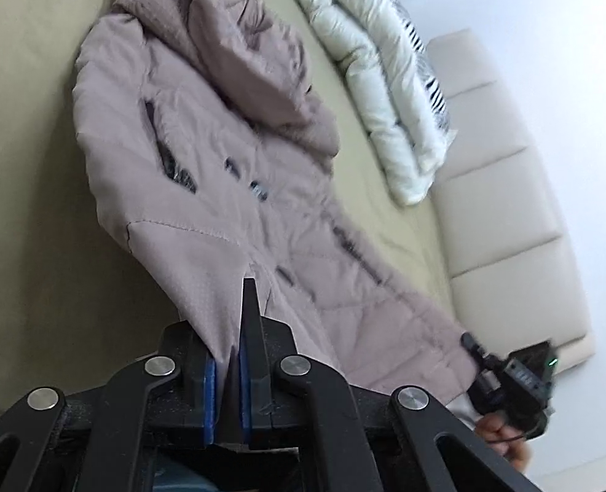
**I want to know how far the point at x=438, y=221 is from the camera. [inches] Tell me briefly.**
The point at x=438, y=221 has a depth from the camera of 78.6 in.

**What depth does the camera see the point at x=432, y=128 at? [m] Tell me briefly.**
The distance between the lens and the point at x=432, y=128 is 1.194 m.

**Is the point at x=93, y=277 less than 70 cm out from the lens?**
Yes

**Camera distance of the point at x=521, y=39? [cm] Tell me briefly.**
The estimated depth of the point at x=521, y=39 from the camera is 214.1 cm.

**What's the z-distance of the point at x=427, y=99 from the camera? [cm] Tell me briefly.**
Looking through the camera, the point at x=427, y=99 is about 119.9 cm away.

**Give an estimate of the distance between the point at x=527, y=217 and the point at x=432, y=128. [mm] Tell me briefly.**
The point at x=527, y=217 and the point at x=432, y=128 sit about 1021 mm from each other.

